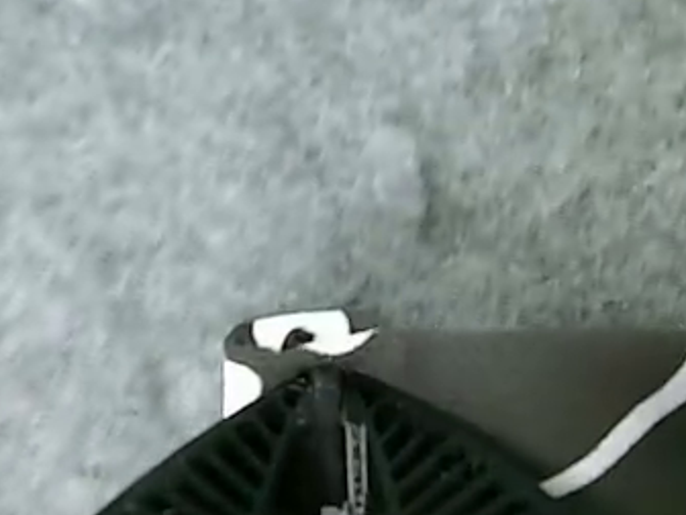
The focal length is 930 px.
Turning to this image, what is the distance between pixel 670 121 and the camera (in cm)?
11.9

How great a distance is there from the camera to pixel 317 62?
0.115 m

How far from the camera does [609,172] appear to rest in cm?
12.0

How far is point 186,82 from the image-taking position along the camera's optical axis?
0.115 metres

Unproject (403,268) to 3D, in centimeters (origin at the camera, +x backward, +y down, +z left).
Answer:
(-12.2, 0.1, -0.8)

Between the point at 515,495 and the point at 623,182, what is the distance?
0.045 meters

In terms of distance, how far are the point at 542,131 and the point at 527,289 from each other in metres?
0.021

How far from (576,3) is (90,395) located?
0.080 m

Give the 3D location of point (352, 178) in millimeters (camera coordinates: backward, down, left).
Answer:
(-118, -10, -1)

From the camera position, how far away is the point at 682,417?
12.1 cm

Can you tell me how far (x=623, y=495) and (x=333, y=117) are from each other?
6.2 cm

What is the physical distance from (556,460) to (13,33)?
0.086 metres

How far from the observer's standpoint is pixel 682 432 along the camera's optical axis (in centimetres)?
12.2

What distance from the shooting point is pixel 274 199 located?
0.118 meters

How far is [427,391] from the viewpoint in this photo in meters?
0.120

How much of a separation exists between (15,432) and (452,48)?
7.5cm

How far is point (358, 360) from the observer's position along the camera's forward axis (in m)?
0.120

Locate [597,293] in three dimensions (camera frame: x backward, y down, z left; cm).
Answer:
(-12.4, 0.5, -3.4)
